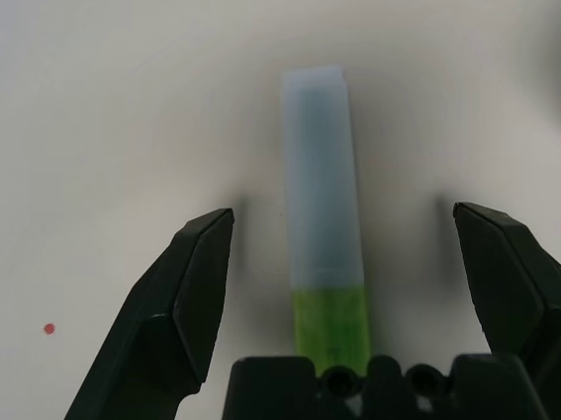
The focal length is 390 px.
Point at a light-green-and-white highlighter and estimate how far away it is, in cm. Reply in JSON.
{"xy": [322, 252], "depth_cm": 13.5}
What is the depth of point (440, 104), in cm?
13.8
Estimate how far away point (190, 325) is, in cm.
8.5
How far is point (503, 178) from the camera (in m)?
0.14
